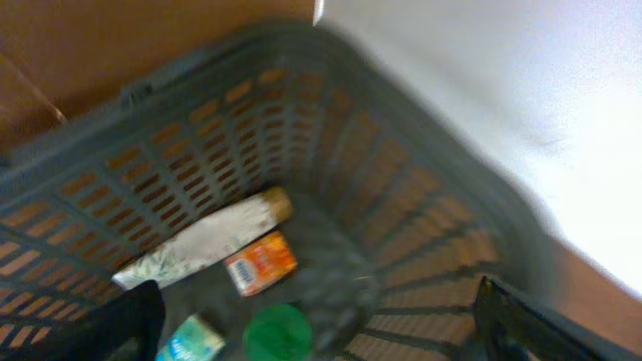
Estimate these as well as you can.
Laterally, the dark grey slatted plastic basket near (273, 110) lies away from the gripper tips by 0.052 m left.
The gripper's remaining advance to be level with the dark grey slatted plastic basket is 0.266 m.
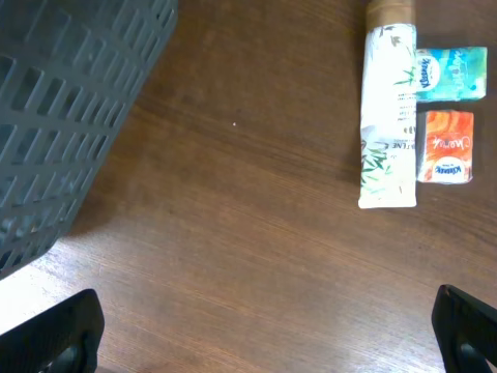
Laterally, the dark grey lattice basket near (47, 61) lies away from the gripper tips by 0.133 m left.
The gripper's remaining advance to be level with the dark grey lattice basket is 0.141 m.
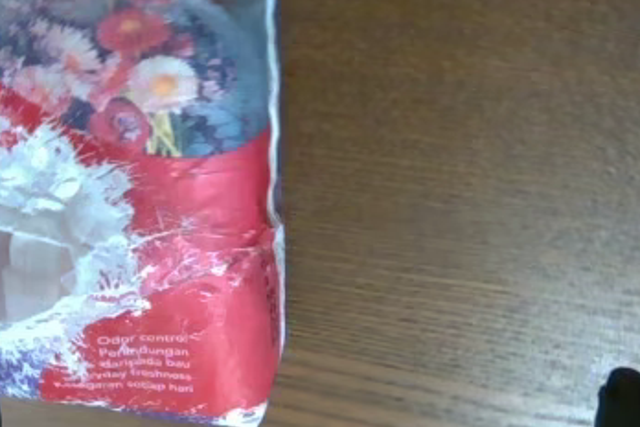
Laterally, the red-pink pack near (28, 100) lies away from the gripper tips by 0.060 m left.
The gripper's remaining advance to be level with the red-pink pack is 0.059 m.
